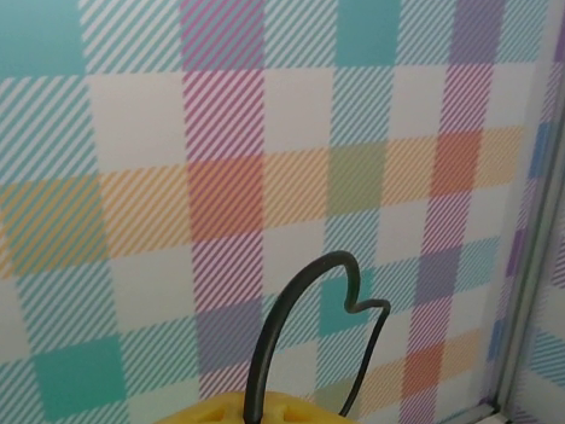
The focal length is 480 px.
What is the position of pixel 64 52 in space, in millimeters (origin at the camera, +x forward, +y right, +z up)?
(391, -183, 134)

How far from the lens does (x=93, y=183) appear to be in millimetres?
433

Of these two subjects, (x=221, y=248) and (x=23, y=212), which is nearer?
(x=23, y=212)

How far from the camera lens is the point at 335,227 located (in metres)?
0.603

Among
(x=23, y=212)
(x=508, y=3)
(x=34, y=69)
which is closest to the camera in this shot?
(x=34, y=69)

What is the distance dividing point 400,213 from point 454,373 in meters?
0.378

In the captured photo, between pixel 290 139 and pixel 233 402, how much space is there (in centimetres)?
46.1

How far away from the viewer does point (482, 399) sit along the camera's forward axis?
36.59 inches

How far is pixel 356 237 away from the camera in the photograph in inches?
24.68

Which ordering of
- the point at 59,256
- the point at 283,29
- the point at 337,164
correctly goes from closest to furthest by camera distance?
the point at 59,256 < the point at 283,29 < the point at 337,164

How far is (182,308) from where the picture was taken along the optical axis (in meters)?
0.521

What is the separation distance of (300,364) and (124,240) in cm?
31.0

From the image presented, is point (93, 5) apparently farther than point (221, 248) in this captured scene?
No

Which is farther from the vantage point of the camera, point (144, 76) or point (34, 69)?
point (144, 76)

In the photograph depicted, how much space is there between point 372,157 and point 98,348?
389 mm

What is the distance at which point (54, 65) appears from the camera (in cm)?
39.0

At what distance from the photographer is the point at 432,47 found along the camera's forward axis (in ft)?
1.963

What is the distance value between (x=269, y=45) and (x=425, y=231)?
35.9 centimetres

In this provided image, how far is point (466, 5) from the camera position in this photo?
60.6cm

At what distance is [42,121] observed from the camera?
397 millimetres

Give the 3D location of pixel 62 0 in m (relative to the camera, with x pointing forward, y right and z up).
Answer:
(0.380, -0.179, 0.171)

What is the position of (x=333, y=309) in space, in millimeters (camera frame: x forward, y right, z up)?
(644, 69, -133)

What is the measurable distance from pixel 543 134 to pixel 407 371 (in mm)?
429
